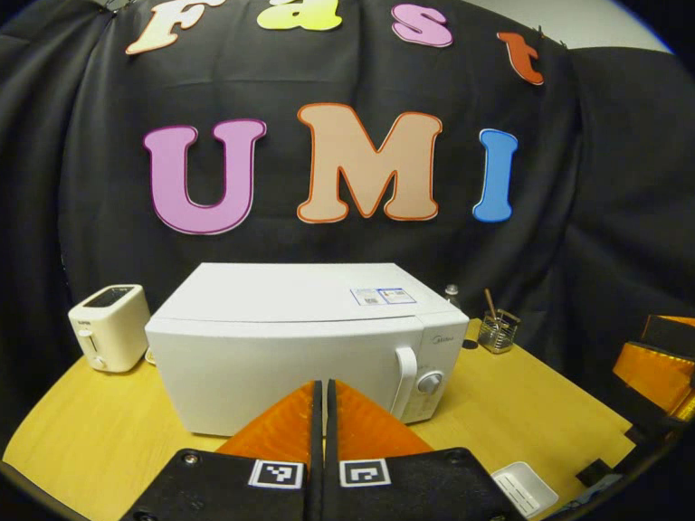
Checking point x=125, y=185 against the door handle at pixel x=404, y=379, the farther from the camera turns out to be point x=125, y=185.
Straight-line distance, the door handle at pixel x=404, y=379 to point x=411, y=233: 464 mm.
Going straight from point x=533, y=135 to the white microwave oven at pixel x=303, y=340 covers 943 mm.
From the look of it, the white microwave oven at pixel x=303, y=340 is 293 mm from the camera.
From the look of it, point x=411, y=233 is 704 mm from the camera.
Looking through the camera, point x=477, y=309 is about 808 mm away.
The distance from the camera to point x=227, y=184 comes out to 585 mm.
The range from the camera to point x=542, y=368 is 532 mm.
